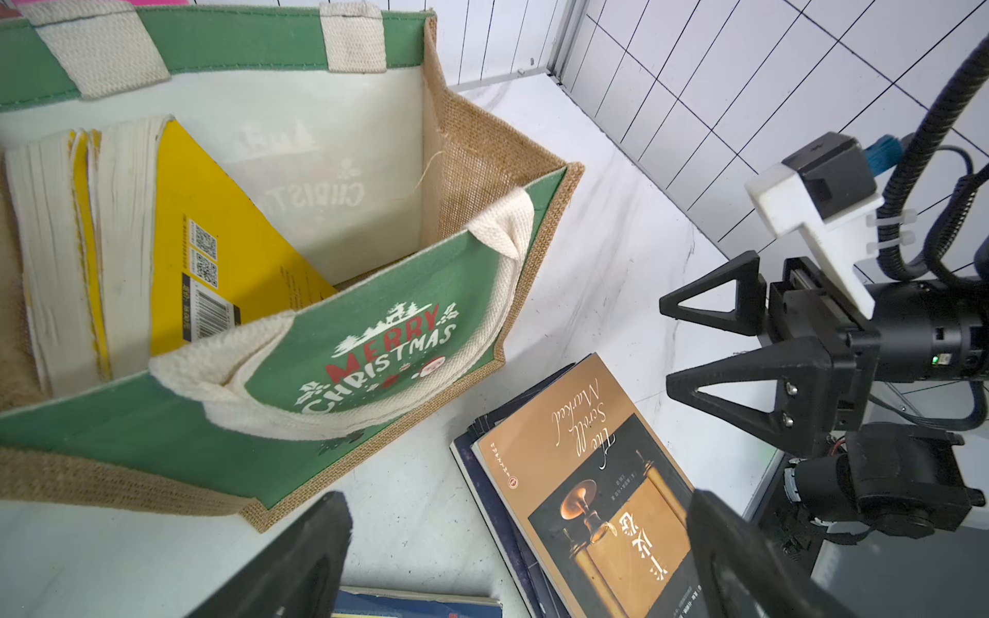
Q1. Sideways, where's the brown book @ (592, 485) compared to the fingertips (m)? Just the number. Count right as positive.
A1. 0.065

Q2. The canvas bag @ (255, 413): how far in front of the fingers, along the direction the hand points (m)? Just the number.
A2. 0.036

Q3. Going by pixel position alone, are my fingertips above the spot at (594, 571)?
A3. yes

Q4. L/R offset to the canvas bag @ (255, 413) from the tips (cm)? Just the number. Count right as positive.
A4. -9.5

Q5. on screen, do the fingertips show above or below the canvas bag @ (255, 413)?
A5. below

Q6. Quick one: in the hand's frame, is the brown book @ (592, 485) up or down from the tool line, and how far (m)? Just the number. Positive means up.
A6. -0.159

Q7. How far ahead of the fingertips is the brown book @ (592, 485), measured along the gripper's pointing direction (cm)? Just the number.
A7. 12.9

